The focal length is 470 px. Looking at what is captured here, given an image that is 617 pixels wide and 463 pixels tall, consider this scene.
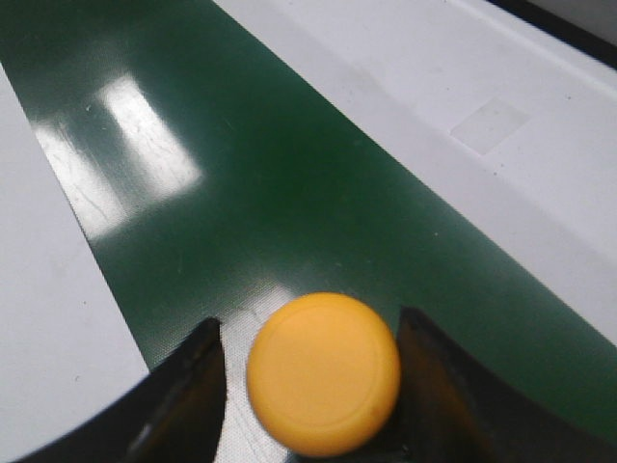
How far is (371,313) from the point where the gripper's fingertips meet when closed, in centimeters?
1.7

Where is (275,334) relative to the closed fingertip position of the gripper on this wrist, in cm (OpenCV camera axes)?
(-1.1, -0.3, 0.3)

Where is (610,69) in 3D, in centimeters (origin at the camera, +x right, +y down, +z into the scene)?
(21.5, -10.6, 33.8)

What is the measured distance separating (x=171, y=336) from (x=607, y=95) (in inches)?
12.59

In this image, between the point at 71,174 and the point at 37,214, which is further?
the point at 37,214

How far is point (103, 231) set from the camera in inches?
9.54

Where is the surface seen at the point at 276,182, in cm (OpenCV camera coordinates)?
(-1.5, -1.9, 24.1)

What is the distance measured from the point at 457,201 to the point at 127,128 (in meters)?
0.20

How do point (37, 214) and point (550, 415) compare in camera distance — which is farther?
point (37, 214)

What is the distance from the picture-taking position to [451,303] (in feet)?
0.63

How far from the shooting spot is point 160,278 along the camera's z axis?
222 mm

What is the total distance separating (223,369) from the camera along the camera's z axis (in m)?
0.11

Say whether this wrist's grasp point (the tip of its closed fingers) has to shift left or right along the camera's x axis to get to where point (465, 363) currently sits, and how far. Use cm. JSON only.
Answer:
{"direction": "right", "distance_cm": 2.6}

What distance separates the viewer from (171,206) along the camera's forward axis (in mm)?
244

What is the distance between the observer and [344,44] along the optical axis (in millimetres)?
395

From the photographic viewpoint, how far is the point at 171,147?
10.52 inches

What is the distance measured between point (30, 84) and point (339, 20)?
0.25 meters

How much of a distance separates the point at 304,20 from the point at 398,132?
0.16 m

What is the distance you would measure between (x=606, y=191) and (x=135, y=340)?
0.28 metres

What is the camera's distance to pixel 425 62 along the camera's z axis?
14.57 inches

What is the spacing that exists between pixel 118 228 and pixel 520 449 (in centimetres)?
22.0

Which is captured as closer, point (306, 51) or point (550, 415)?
point (550, 415)

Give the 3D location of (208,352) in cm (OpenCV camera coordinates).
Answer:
(-2.0, 2.8, 10.0)

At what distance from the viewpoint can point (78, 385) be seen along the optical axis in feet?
0.91

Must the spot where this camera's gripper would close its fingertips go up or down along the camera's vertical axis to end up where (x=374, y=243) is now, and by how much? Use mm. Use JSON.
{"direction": "up", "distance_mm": 22}

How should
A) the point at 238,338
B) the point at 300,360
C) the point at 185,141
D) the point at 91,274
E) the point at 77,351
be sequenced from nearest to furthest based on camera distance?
1. the point at 300,360
2. the point at 238,338
3. the point at 185,141
4. the point at 77,351
5. the point at 91,274

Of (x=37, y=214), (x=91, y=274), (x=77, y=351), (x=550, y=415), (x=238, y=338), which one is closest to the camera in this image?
(x=550, y=415)
